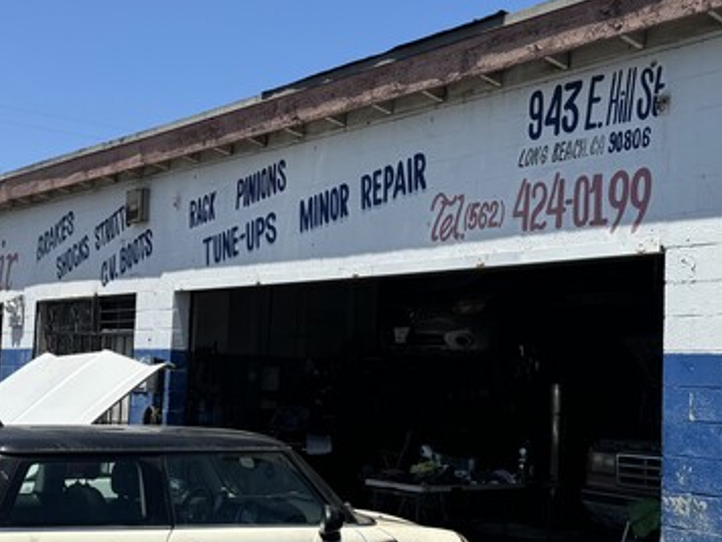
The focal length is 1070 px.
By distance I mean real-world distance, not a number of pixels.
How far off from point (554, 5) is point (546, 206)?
4.84 ft

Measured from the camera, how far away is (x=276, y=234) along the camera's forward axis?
424 inches

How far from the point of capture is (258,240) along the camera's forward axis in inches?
434

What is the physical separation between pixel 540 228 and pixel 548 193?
0.27 meters

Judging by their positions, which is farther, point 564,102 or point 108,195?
point 108,195

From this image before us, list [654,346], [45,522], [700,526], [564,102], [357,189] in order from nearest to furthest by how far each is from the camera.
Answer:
1. [45,522]
2. [700,526]
3. [564,102]
4. [357,189]
5. [654,346]

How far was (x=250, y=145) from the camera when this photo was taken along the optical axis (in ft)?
37.0

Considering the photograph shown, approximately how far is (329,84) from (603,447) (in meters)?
4.99

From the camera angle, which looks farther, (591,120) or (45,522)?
(591,120)

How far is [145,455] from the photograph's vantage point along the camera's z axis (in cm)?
597

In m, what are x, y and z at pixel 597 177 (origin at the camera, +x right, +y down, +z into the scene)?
(1.72, -0.68, 7.74)

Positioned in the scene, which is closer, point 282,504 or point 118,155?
point 282,504

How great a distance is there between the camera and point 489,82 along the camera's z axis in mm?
8532

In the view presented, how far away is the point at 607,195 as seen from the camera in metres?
7.64

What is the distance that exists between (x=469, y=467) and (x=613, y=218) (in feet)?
17.7

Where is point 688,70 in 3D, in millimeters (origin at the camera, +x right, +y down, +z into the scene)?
(2231, -1365, 7256)

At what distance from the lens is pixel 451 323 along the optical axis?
14221mm

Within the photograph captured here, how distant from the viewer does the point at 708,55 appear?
7.15 metres

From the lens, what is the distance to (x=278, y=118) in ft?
34.6

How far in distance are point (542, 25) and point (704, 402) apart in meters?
3.04

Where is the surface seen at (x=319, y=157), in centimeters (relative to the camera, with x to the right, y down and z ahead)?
(-39, -109, 1037)

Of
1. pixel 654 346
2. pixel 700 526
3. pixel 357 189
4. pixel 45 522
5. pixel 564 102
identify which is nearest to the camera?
pixel 45 522

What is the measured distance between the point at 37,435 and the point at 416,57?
474 centimetres
